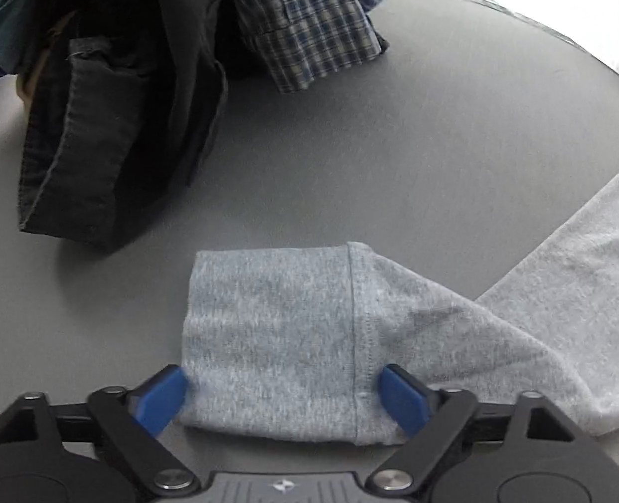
the table at pixel [432, 144] camera distance - 0.249 m
measured depth of the point at [521, 239] - 0.207 m
straight-line distance the point at [548, 149] to the table at pixel [432, 144] - 0.114 m
lens-to-point at [0, 207] distance - 0.222 m
front-most of the point at [415, 305], the point at [548, 149] - the point at [415, 305]
camera range to the point at [36, 288] - 0.186 m
depth at the point at [311, 286] - 0.164 m
